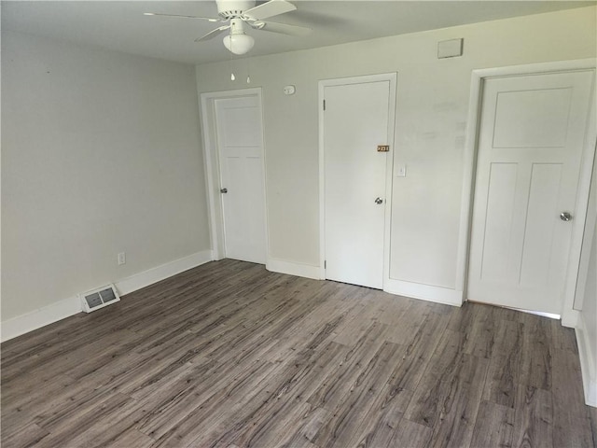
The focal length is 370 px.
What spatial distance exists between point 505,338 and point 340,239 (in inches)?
70.8

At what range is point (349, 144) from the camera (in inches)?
150

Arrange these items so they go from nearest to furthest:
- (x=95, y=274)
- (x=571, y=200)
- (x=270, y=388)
(x=270, y=388) → (x=571, y=200) → (x=95, y=274)

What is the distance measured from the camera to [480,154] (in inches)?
129

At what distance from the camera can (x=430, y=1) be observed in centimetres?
250

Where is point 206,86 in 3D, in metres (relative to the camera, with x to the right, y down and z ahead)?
(-1.14, -1.70, 4.55)

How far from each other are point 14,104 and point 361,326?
3.42 metres

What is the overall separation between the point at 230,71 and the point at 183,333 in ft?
9.79

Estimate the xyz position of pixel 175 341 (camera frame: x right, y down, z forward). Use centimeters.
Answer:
(-102, 97, 305)

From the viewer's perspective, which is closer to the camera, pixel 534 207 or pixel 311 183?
pixel 534 207

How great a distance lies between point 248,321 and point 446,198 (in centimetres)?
214

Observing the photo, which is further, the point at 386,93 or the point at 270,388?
the point at 386,93

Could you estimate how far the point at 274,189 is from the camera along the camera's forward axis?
4.39 meters

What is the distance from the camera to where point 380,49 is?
3441 millimetres

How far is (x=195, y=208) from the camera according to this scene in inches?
189

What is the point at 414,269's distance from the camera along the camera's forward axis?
3699mm

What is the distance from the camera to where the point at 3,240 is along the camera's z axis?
3.01 meters

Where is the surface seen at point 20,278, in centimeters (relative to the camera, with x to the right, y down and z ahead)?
(-236, 46, 313)

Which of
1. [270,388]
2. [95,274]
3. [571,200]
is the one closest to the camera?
[270,388]

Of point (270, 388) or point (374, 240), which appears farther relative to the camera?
point (374, 240)

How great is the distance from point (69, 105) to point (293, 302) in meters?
2.79

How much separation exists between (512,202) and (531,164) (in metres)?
0.34

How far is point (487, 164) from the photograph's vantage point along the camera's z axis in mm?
3277
